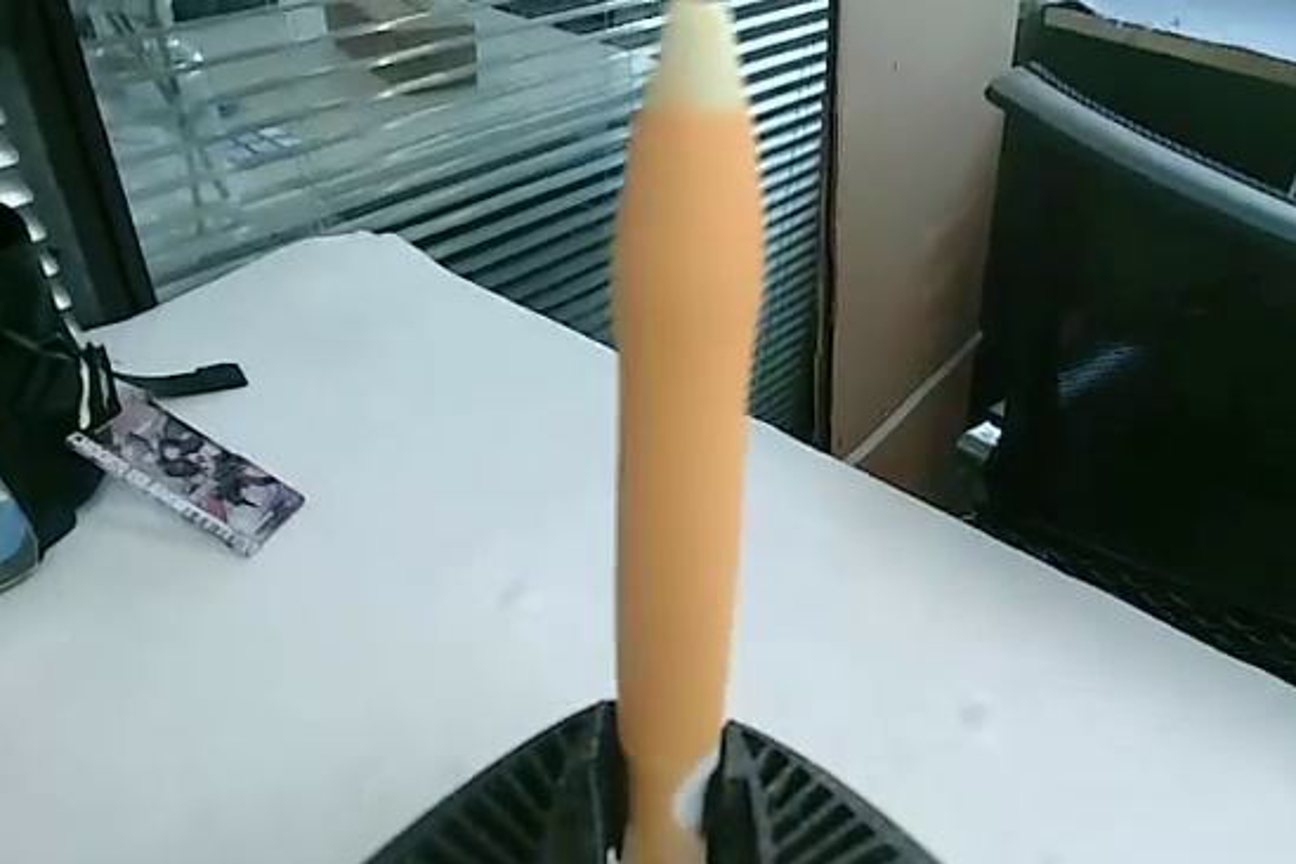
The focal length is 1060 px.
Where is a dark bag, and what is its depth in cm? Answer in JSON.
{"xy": [5, 357], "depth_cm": 48.7}
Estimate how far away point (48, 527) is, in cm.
53.0
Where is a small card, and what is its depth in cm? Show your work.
Pixel: (190, 459)
Opposite edges: (109, 420), (277, 530)
Size in the image = √((277 - 109)² + (530 - 420)²) = 201 px
True size ≈ 9.8 cm
Distance = focal length × true size / size in the image = 1060 × 9.8 / 201 = 51.7 cm
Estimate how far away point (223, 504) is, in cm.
54.5
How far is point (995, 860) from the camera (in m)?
0.445
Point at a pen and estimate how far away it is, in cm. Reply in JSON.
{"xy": [685, 473], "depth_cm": 11.6}
